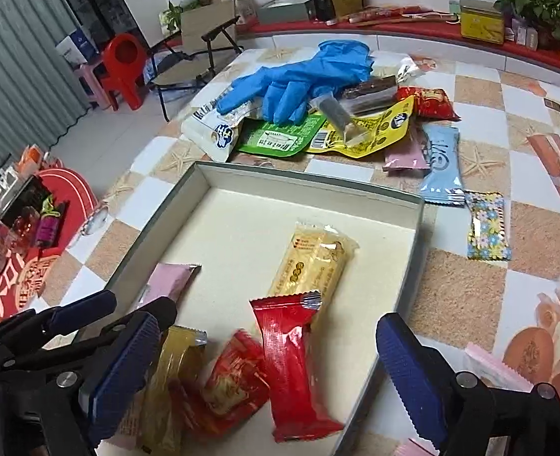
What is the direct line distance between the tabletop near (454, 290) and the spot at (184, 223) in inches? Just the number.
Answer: 9.1
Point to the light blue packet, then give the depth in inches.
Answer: (441, 164), 8.8 inches
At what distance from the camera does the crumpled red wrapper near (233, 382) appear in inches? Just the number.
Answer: 6.3
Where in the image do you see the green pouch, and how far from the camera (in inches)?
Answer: (284, 141), 11.9 inches
